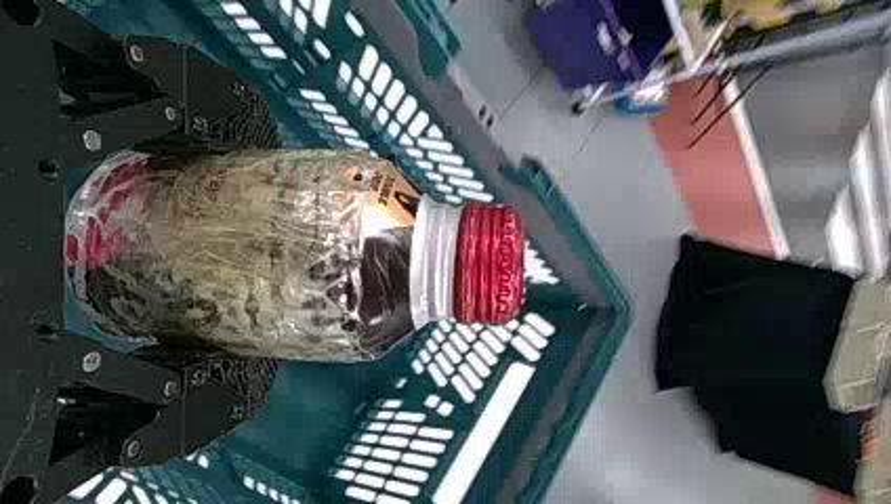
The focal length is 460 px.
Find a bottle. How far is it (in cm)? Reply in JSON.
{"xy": [280, 255], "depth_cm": 13.2}
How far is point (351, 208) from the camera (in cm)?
13.3
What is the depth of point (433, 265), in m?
0.137
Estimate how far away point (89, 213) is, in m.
0.149
